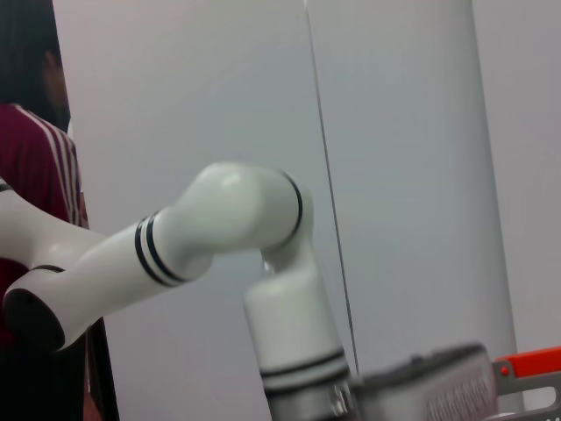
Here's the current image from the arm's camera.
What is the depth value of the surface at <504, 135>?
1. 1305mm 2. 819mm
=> 2
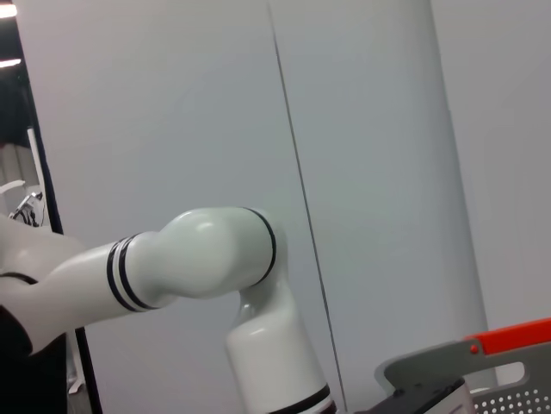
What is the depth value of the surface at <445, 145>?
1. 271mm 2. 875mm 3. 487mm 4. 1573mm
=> 2
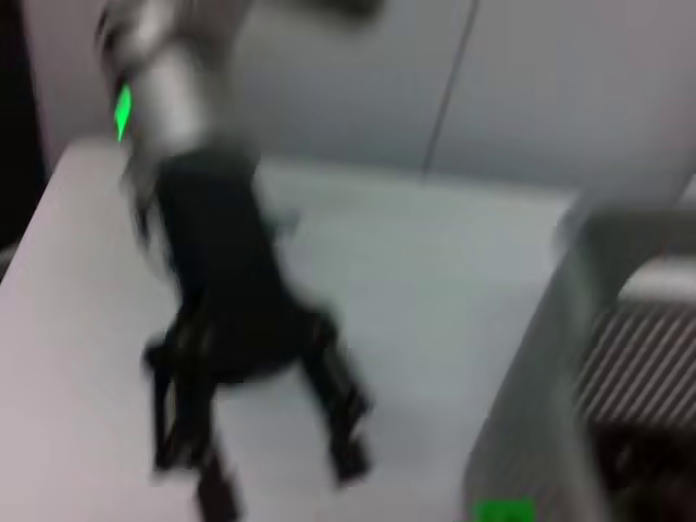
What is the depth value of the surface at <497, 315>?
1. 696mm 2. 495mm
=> 2
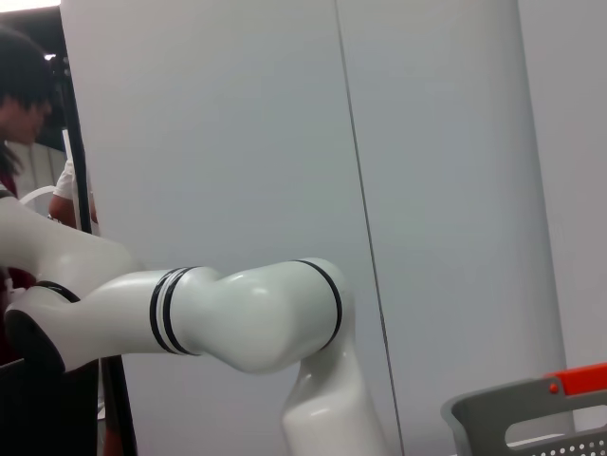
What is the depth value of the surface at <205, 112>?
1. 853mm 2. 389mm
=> 1
